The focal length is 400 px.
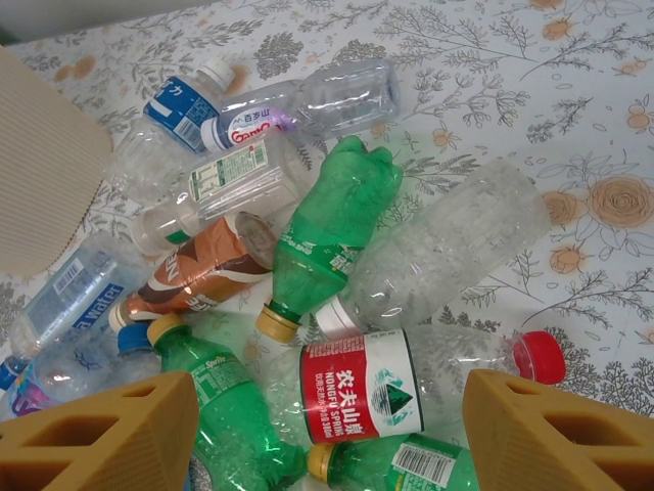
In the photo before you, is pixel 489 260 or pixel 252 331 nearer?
pixel 489 260

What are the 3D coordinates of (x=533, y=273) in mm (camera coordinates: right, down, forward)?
(144, 20, 280)

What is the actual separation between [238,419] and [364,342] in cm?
9.8

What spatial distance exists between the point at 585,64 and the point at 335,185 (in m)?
0.224

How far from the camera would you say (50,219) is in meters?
0.415

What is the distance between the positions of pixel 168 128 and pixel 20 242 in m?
0.191

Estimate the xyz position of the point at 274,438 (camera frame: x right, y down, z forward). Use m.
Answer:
(-0.035, 0.124, 0.257)

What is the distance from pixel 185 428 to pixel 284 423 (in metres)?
0.161

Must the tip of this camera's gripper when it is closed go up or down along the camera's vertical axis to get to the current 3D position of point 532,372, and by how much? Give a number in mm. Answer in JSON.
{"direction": "down", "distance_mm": 40}

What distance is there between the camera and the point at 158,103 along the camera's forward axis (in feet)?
1.234

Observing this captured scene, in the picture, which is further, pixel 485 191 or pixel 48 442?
pixel 485 191

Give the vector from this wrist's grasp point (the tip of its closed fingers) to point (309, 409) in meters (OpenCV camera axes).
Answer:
(-0.011, 0.060, 0.135)

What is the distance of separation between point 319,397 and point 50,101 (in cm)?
39.3

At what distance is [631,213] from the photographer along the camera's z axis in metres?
0.272

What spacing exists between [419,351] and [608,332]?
0.120m

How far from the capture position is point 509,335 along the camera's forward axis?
27.3cm

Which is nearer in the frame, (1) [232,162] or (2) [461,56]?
(1) [232,162]

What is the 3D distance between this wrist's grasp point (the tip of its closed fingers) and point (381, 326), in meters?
0.174

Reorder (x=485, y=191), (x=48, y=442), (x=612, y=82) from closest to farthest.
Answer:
1. (x=48, y=442)
2. (x=485, y=191)
3. (x=612, y=82)

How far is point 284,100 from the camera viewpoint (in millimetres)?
337

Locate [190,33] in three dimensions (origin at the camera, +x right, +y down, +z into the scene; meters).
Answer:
(-0.173, -0.265, 0.502)

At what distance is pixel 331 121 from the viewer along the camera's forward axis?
340 millimetres

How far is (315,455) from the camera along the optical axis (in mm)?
257

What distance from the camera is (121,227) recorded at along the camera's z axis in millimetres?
430

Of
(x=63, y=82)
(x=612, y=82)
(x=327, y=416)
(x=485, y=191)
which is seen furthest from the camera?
(x=63, y=82)

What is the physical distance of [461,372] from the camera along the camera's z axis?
0.888 feet

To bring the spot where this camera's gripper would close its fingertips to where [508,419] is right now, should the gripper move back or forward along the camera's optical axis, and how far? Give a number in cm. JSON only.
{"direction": "back", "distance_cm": 2.1}
